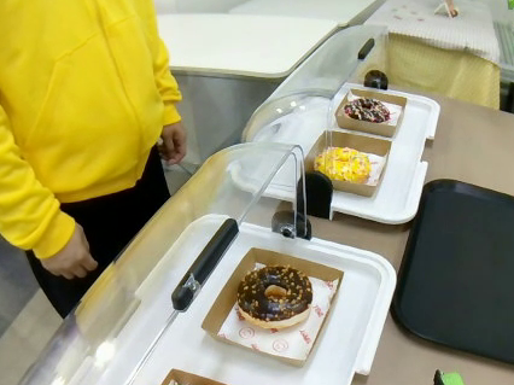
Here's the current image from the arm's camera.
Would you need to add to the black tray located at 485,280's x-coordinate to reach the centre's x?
No.

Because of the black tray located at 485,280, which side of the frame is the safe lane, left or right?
Left.

